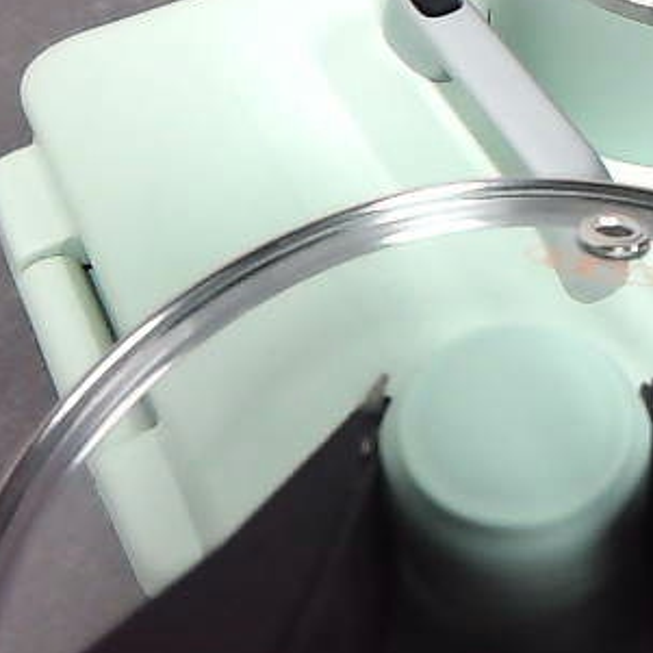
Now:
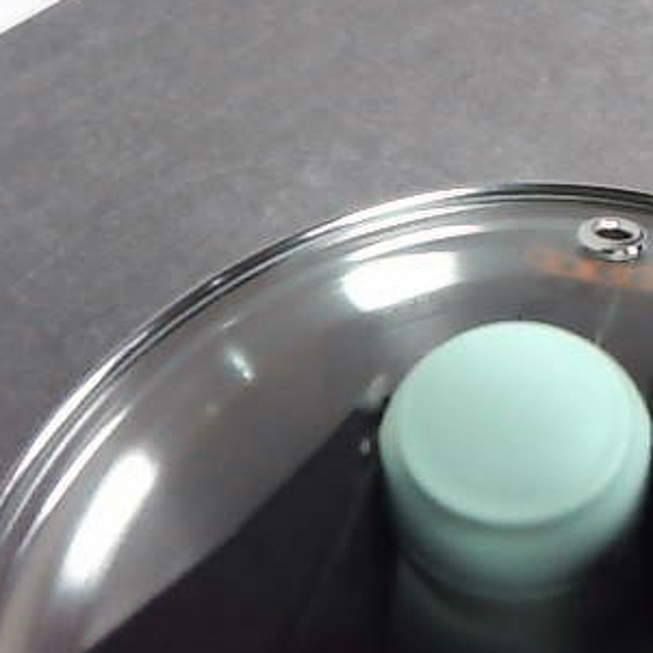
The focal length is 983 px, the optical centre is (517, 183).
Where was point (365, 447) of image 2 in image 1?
on the gripper
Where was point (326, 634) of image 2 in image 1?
on the gripper
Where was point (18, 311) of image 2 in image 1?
out of view
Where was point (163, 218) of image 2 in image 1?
out of view
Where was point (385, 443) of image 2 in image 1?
on the gripper
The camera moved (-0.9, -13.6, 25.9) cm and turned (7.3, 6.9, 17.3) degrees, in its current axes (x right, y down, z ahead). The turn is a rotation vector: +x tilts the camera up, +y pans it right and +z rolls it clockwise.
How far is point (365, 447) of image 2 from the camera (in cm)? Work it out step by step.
Match in image 1: it moves with the camera, so can't triangulate
Depth by eye: about 10.3 cm
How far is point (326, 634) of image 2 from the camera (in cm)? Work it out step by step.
Match in image 1: it moves with the camera, so can't triangulate
Depth by eye: about 7.9 cm
